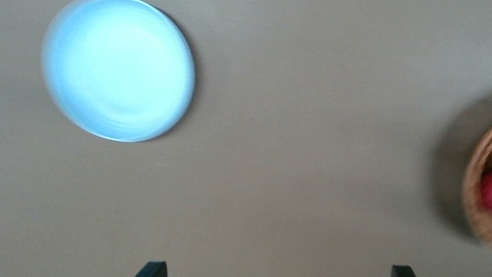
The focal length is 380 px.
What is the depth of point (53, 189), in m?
0.588
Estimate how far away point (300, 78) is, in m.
0.549
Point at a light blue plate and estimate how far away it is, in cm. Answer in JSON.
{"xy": [120, 77], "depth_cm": 54.3}
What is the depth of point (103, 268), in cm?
61.4
